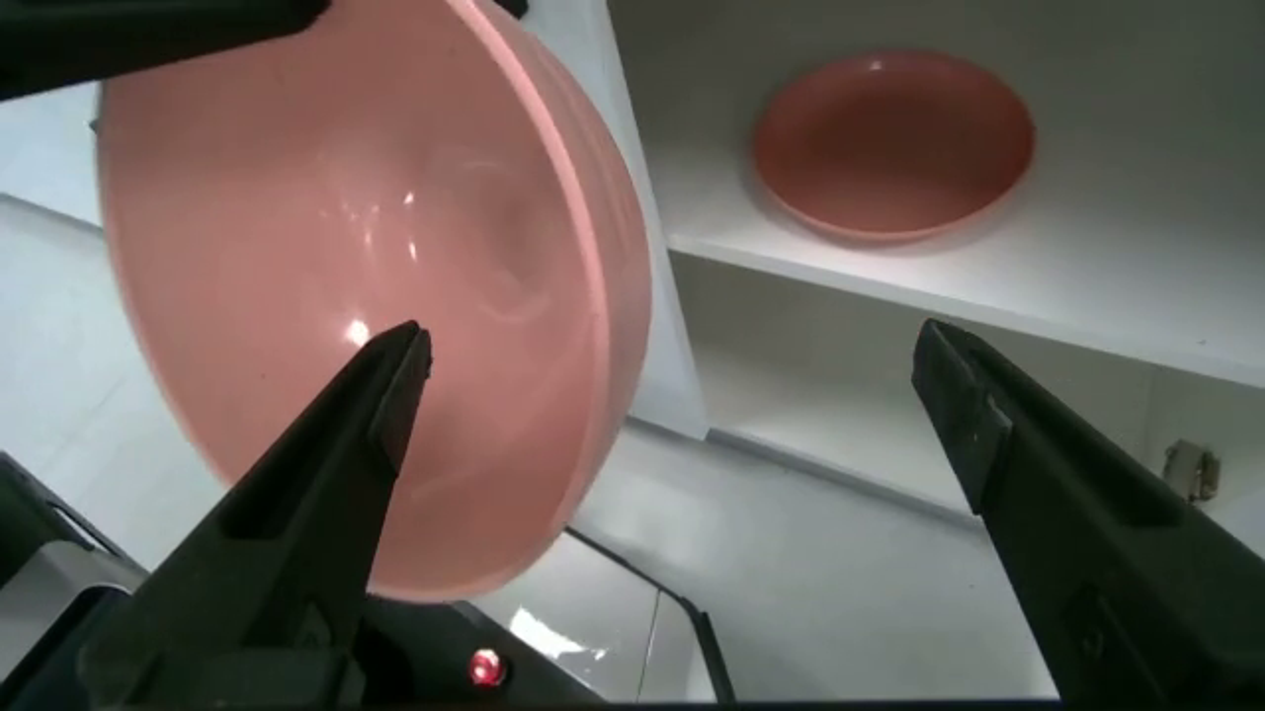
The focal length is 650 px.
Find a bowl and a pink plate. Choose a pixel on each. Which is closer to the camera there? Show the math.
Bowl: at (376, 277), depth ≈ 17.1 cm
Pink plate: at (894, 145), depth ≈ 42.2 cm
Depths: 17.1 < 42.2
Answer: bowl
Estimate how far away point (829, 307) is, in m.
0.690
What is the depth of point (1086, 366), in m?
0.596
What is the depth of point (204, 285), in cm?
15.9
